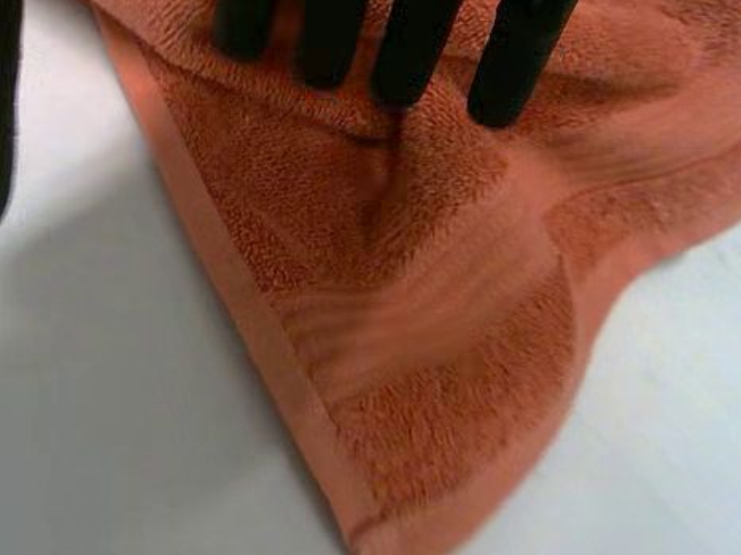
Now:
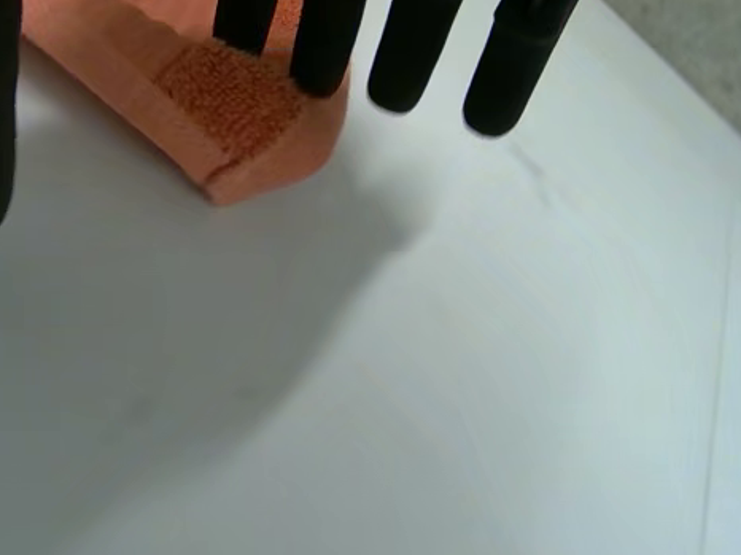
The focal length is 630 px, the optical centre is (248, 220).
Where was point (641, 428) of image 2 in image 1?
out of view
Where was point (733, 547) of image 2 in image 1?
out of view
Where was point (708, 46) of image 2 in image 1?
out of view
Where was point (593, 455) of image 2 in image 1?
out of view
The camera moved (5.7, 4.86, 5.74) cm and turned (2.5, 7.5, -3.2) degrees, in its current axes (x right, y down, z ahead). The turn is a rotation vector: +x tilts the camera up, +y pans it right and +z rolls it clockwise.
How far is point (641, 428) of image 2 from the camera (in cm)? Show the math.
Match in image 1: out of view, so can't triangulate
Depth ≈ 20.3 cm
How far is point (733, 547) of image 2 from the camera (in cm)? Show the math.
Match in image 1: out of view, so can't triangulate
Depth ≈ 19.5 cm
